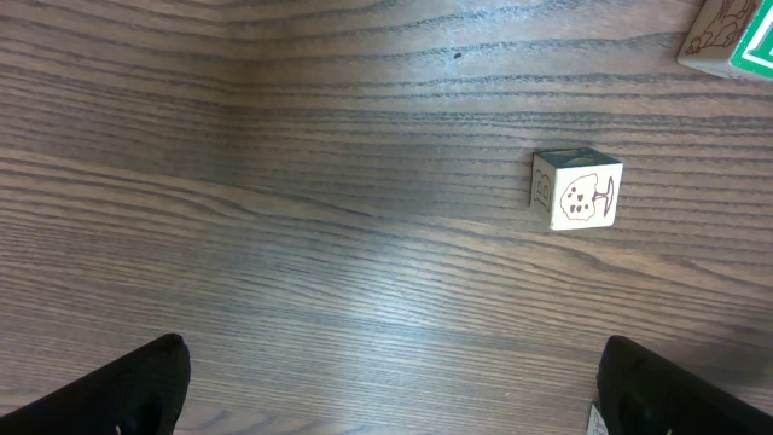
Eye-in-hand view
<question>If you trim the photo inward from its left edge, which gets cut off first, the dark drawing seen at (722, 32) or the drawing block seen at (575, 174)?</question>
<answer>the drawing block</answer>
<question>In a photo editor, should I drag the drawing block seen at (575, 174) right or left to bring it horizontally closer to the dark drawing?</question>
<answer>right</answer>
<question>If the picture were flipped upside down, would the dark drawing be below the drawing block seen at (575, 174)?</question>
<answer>yes</answer>
